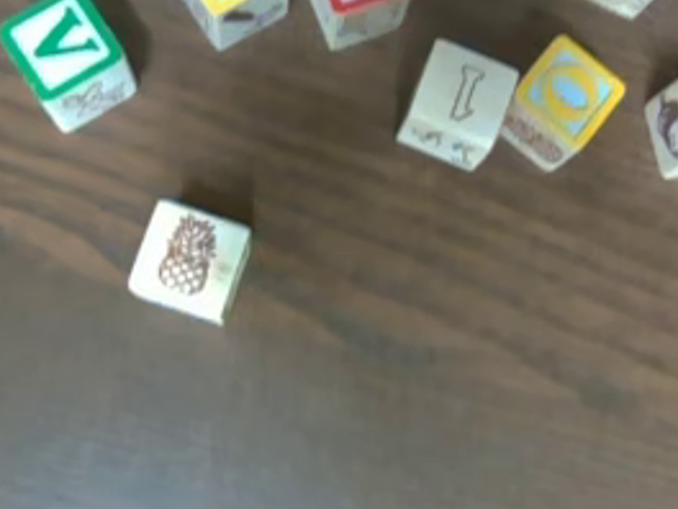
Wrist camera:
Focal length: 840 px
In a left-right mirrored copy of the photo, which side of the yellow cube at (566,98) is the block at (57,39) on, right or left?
right
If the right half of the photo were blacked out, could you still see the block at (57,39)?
yes
